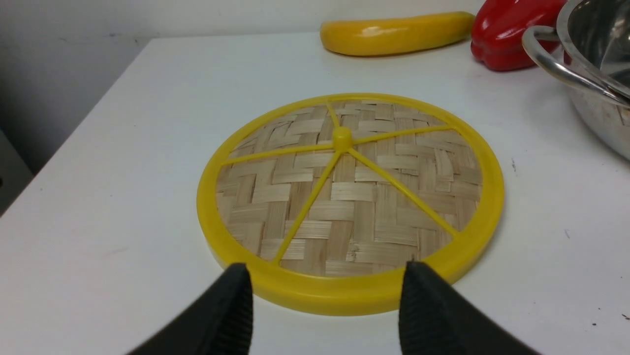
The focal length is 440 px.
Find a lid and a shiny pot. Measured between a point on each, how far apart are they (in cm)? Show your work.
Lid: at (351, 186), depth ≈ 29.6 cm
Shiny pot: at (591, 32), depth ≈ 38.3 cm
Difference in the image plane ≈ 25.1 cm
Depth difference = 38.3 - 29.6 = 8.7 cm
Total distance = √(difference in the image plane² + depth difference²) = √(25.1² + 8.7²) = 26.6 cm
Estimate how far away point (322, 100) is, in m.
0.40
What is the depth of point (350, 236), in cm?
27.2
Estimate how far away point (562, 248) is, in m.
0.28
